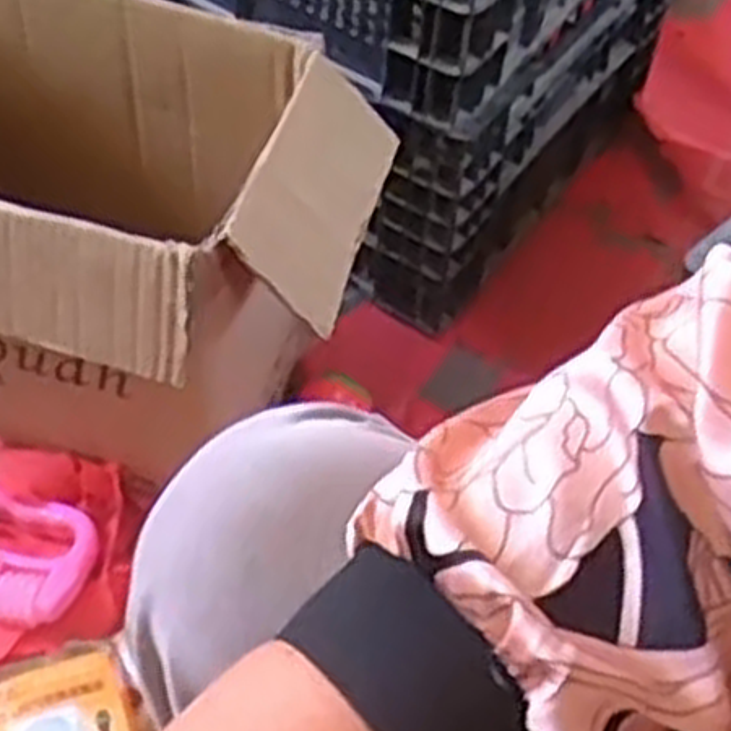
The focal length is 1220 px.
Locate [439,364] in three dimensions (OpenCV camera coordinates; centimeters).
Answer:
(6.3, -0.2, 105.9)

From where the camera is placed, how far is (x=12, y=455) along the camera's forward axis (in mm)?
923

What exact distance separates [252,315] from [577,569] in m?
0.62

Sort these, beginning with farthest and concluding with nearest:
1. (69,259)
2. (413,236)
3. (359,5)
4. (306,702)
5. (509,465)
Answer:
(413,236)
(359,5)
(69,259)
(509,465)
(306,702)

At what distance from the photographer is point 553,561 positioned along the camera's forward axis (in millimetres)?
315

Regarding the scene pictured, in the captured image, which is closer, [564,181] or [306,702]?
[306,702]

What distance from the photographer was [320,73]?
78.5cm

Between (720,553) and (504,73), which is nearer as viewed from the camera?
(720,553)

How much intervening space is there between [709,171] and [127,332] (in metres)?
0.70

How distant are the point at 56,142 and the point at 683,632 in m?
0.76

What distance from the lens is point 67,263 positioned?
2.359ft

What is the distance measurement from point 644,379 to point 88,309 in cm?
47.4

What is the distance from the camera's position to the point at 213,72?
0.87 m

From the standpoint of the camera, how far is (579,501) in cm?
32.0

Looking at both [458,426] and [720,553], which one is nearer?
[720,553]

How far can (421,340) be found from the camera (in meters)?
1.08

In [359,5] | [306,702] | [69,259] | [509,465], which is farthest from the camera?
[359,5]

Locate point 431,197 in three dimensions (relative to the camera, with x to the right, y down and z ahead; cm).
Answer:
(5.2, -13.2, 95.5)

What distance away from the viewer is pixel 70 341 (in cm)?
75.4

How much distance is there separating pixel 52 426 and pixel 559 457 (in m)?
0.66

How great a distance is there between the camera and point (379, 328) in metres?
1.07

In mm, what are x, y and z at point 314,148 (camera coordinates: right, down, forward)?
(-33, -139, 778)

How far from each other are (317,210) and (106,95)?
0.24 meters
